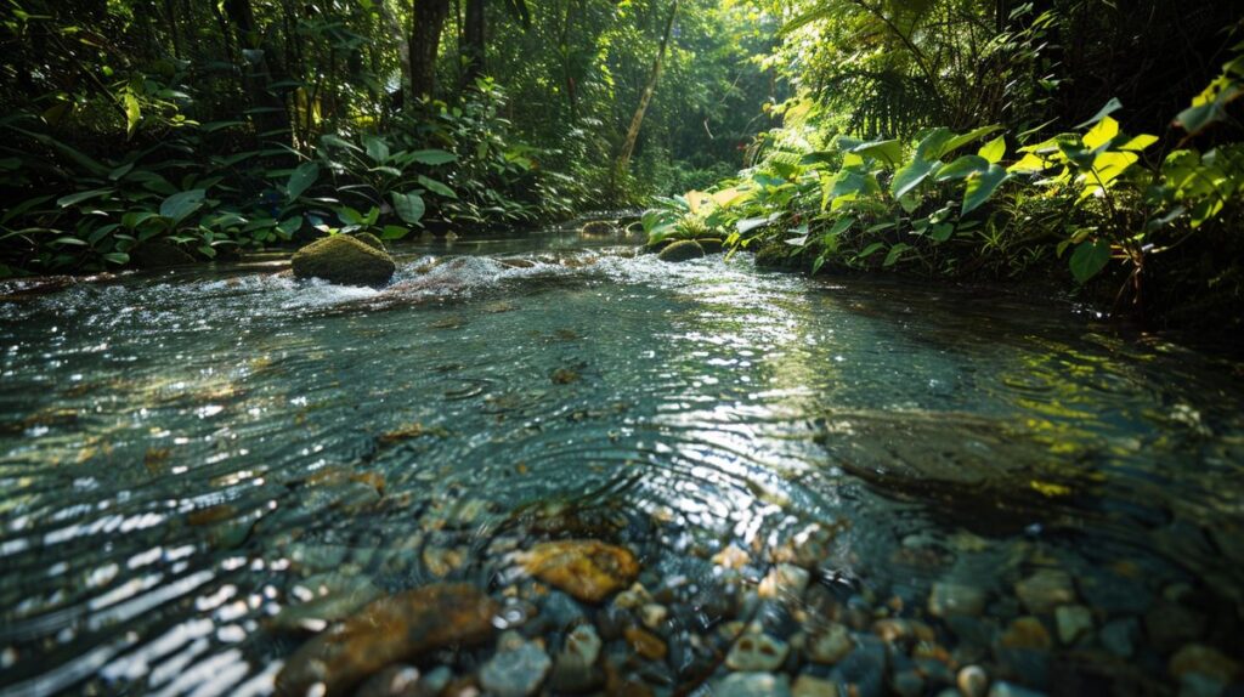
Prompt: What's the camera's distance to the mossy rock at column 344, row 262 (metres)? Roughly is fine. Return JSON.
Response: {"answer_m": 2.4}

Prompt: What's the camera's distance to pixel column 904, row 230 (metres)? Roughly is fine. Return JSON.
Response: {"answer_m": 2.3}

Prompt: What's the camera's distance to the wet stone at column 582, row 568 (metres)? Roughly is fine. Return JSON.
Response: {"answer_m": 0.8}

Prompt: What's the camera's distance to pixel column 1211, row 250 (metres)? Roughly is fine. Return JSON.
Response: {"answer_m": 1.3}

Prompt: What's the camera's distance to pixel column 928, row 264 (metres)? Roughly is fine. Return JSON.
Response: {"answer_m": 2.2}

Prompt: What's the camera's distance to pixel column 833, row 568 (metres)? Roughly is fine. Return JSON.
Response: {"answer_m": 0.8}

Prompt: In three-dimensional space, how far apart are the mossy rock at column 344, row 262 and pixel column 1211, row 250 (metres)? Roughly is fine. Return JSON.
Response: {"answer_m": 2.5}

Prompt: need distance pixel column 928, row 264 to the wet stone at column 582, row 568
Answer in metres. Roughly is fine. Return JSON.
Response: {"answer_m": 1.9}

